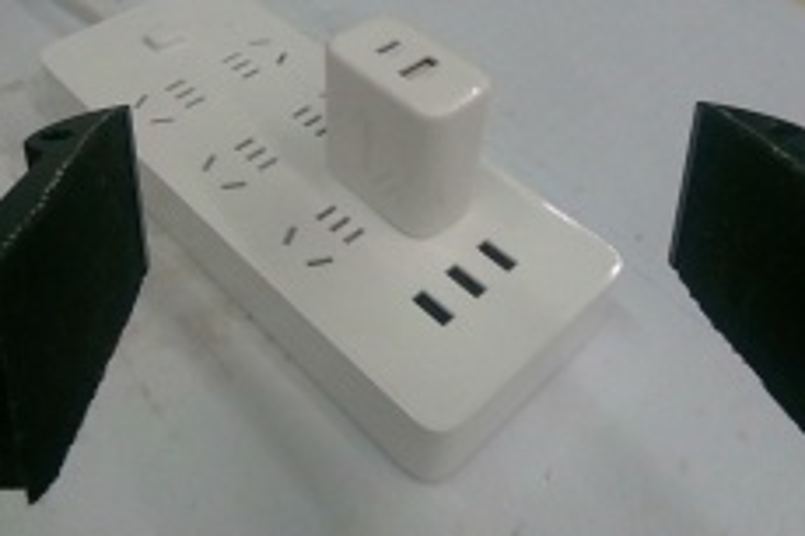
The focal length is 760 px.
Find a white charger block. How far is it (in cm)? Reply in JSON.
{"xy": [404, 89], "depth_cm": 20.1}
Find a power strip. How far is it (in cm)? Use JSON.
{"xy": [418, 324], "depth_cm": 20.5}
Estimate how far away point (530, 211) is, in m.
0.234
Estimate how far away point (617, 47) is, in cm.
34.8
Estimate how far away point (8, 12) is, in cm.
35.9
